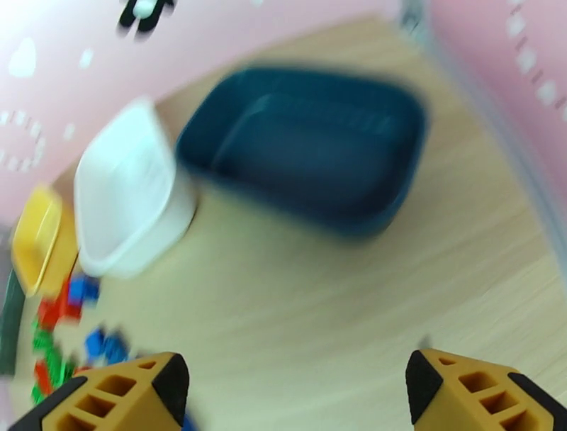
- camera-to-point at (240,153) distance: 347 millimeters
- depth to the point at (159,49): 382 millimeters
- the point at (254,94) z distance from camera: 350 millimeters
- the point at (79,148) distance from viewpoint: 489 millimeters
